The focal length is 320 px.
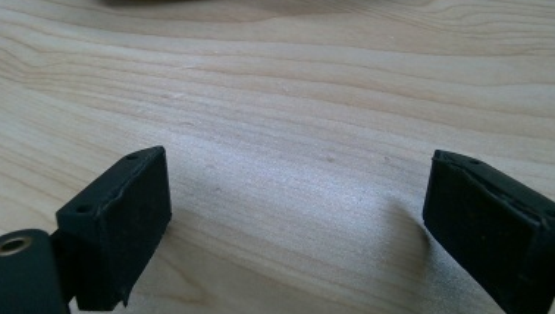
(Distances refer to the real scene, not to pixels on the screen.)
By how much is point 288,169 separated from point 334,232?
0.026m

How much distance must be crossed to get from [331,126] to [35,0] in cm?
15.5

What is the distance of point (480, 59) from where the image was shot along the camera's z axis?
5.43 inches

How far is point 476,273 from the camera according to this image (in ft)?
0.242

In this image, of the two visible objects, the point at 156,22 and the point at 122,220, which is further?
the point at 156,22

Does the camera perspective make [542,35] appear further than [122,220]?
Yes

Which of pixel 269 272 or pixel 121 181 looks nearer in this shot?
pixel 121 181

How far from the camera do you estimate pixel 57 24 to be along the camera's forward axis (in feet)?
0.472

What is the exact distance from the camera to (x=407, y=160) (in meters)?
0.115

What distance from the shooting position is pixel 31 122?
0.120 meters

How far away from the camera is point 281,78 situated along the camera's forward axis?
0.131 meters

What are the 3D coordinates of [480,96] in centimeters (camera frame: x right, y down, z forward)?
(8.1, -2.4, 12.9)

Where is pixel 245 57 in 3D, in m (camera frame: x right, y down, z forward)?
(-0.014, -0.042, 0.136)

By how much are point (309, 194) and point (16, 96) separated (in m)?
0.123

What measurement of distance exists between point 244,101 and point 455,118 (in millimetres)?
82

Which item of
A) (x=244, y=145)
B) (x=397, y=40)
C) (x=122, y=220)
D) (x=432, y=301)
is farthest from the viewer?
(x=397, y=40)

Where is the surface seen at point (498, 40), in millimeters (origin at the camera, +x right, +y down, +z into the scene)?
(99, -52, 143)

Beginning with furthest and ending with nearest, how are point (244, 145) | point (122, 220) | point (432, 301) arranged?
point (244, 145)
point (432, 301)
point (122, 220)

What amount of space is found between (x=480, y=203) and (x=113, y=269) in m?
0.079

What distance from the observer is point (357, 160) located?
115 millimetres

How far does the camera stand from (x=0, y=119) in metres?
0.120

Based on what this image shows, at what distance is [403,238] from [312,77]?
7.1 cm

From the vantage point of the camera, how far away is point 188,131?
0.391 ft
